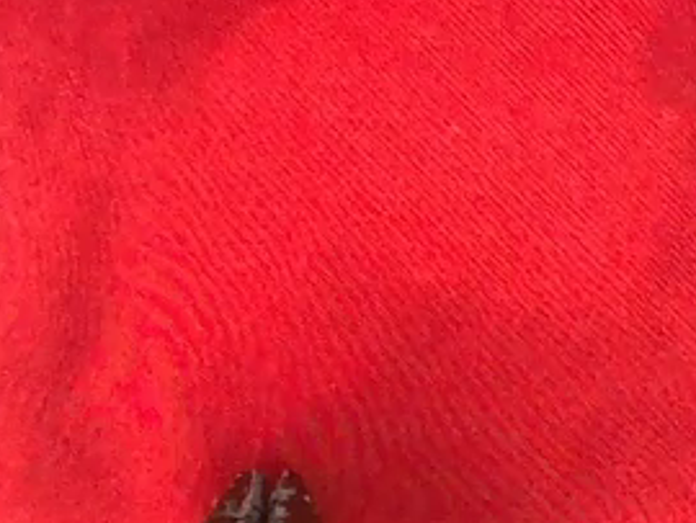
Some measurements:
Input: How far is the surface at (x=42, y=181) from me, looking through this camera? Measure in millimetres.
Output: 138 mm
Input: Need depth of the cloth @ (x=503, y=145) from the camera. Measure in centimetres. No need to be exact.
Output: 13 cm
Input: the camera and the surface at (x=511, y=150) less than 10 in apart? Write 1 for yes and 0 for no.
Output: 1
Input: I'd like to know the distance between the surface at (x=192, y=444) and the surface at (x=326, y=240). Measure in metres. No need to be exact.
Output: 0.04 m
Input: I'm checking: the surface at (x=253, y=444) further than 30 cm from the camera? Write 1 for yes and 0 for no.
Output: 0
